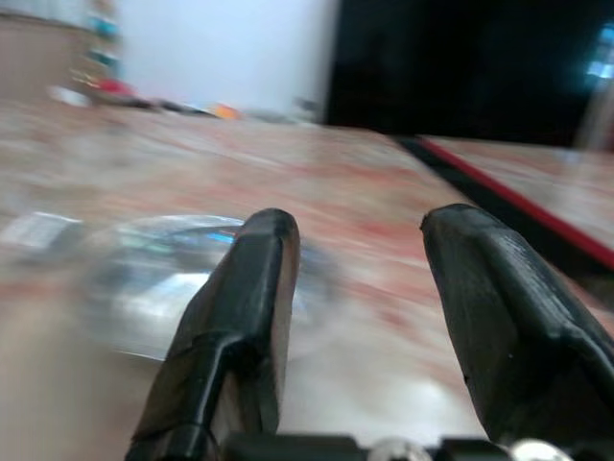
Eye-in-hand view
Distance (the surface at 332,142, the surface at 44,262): 28.3 inches
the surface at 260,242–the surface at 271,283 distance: 0.5 inches
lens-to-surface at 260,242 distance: 2.9 inches
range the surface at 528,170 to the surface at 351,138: 17.5 inches
